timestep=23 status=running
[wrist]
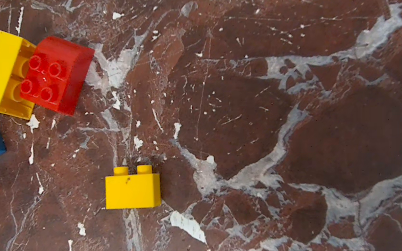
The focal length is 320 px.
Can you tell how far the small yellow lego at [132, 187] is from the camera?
about 19.8 cm
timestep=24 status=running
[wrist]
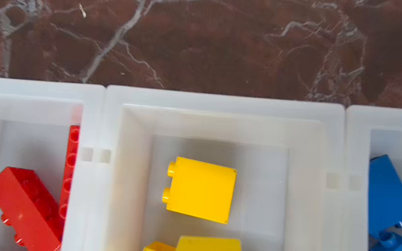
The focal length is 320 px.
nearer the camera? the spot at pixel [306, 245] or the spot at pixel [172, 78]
the spot at pixel [306, 245]
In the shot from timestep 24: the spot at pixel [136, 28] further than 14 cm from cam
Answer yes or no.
yes
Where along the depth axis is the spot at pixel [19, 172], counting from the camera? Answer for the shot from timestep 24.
about 22.2 cm
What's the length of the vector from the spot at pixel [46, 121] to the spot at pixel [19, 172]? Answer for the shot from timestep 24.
about 3.8 cm
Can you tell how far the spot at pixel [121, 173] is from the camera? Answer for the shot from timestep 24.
about 17.3 cm
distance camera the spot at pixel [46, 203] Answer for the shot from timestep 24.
about 22.3 cm
